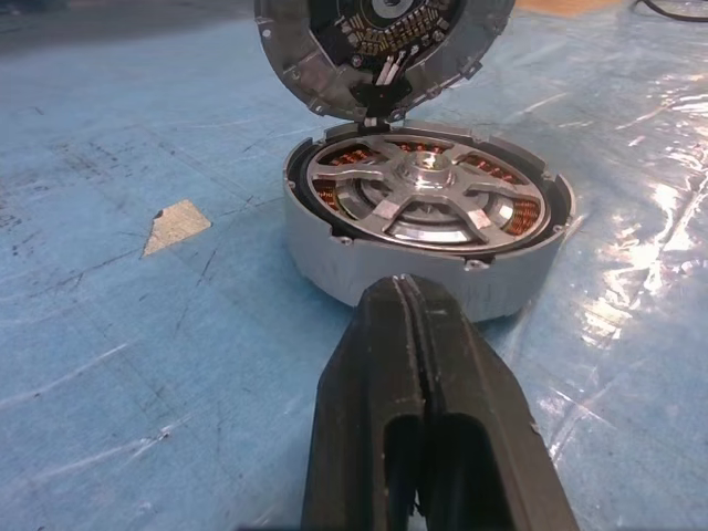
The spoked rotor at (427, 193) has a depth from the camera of 0.14 m.
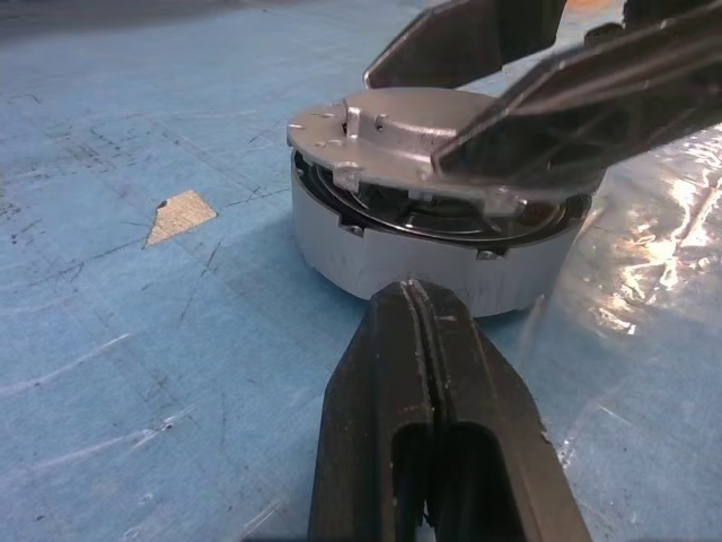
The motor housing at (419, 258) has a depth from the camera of 0.11 m.
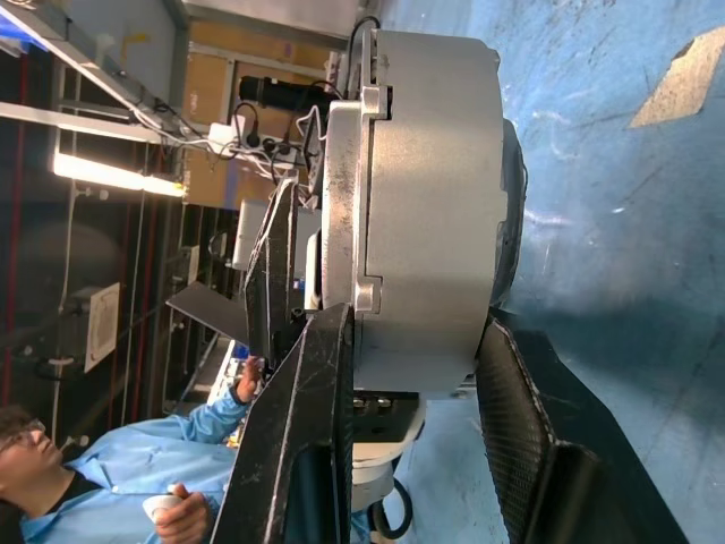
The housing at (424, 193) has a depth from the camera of 0.08 m.
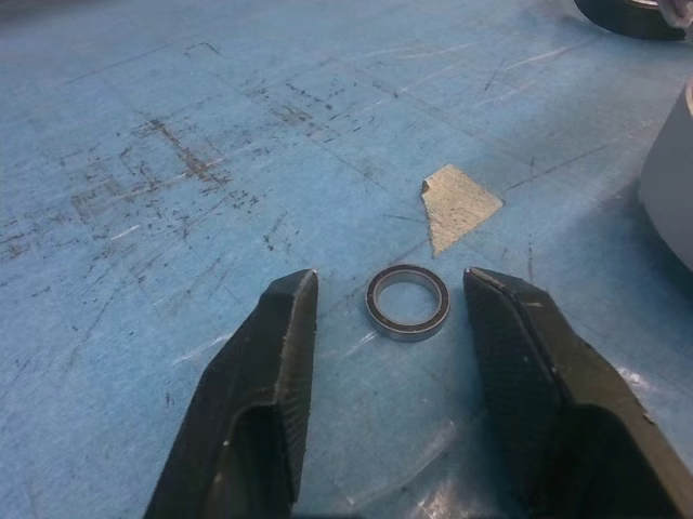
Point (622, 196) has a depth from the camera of 0.13 m.
